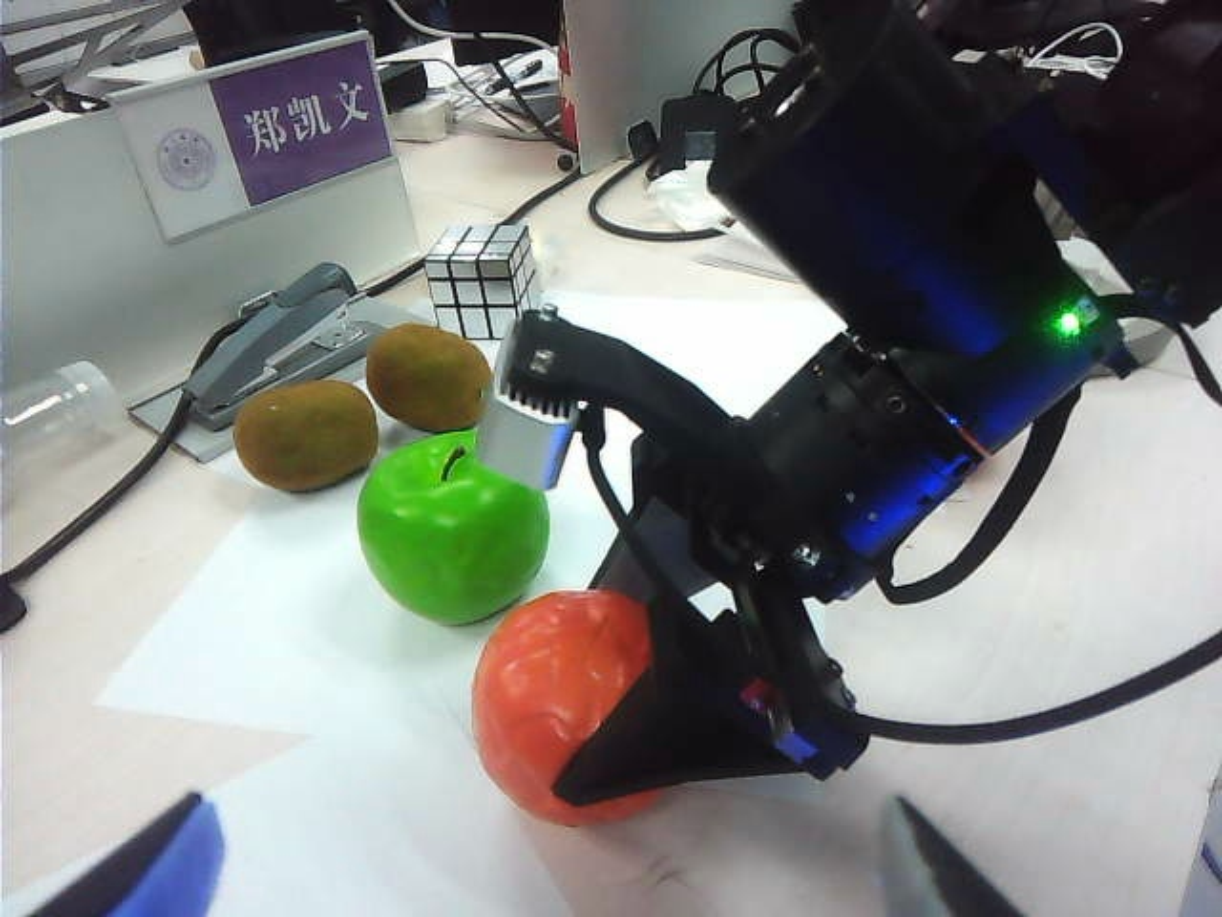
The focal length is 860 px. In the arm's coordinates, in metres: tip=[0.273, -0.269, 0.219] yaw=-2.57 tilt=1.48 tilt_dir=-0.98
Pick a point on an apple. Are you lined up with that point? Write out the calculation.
Apple: pixel (451, 530)
Spot straight below the gripper: below the image
Offset right in the image ≈ -0.082 m
Offset up in the image ≈ 0.207 m
Image right, in the arm's axes = (cos(yaw), sin(yaw)) = (cos(-2.57), sin(-2.57)) = (-0.841, -0.541)
Image up, in the arm's axes = (-sin(yaw), cos(yaw)) = (0.541, -0.841)
Move = offset right × image right + offset up × image up = -0.082 × (-0.841, -0.541) + 0.207 × (0.541, -0.841) = (0.181, -0.130) m
Goal = tip + move = (0.273, -0.269) + (0.181, -0.130) = (0.454, -0.399) m
Distance to move = √(0.181² + (-0.130)²) = 0.223 m
Lined up (within 0.02 m)? 0.223 ≥ 0.02, so no
